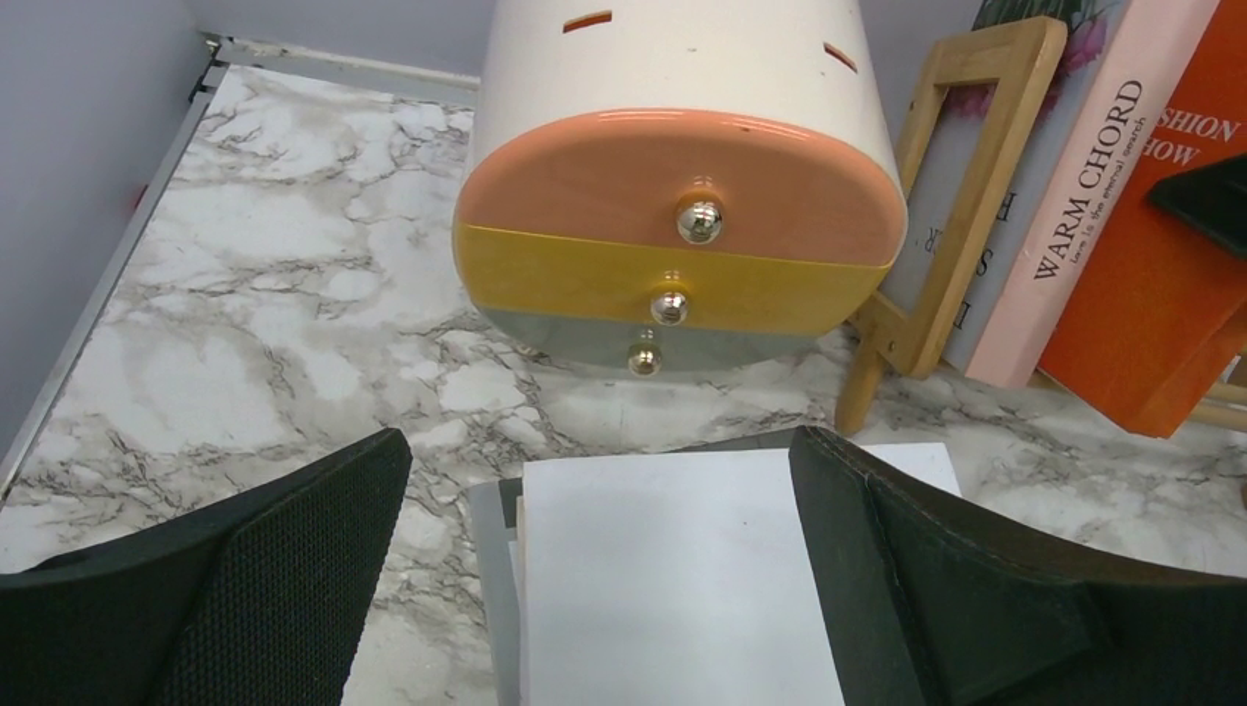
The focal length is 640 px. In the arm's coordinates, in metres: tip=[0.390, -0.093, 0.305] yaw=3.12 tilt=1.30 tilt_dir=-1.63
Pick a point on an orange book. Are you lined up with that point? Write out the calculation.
Orange book: at (1149, 337)
Going straight down, the gripper lands at: (577, 495)
Error right in the picture: about 0.299 m
Error up in the picture: about 0.099 m
Picture right, in the arm's axes = (cos(yaw), sin(yaw)) = (cos(3.12), sin(3.12)) = (-1.000, 0.022)
Picture up, in the arm's axes = (-sin(yaw), cos(yaw)) = (-0.022, -1.000)
Move = error right * picture right + error up * picture up = 0.299 * (-1.000, 0.022) + 0.099 * (-0.022, -1.000) = (-0.301, -0.092) m
New position = tip + move = (0.390, -0.093) + (-0.301, -0.092) = (0.089, -0.185) m
Length of the move = sqrt((-0.301)^2 + (-0.092)^2) = 0.315 m
Lined up (within 0.02 m)? 0.315 >= 0.02, so no
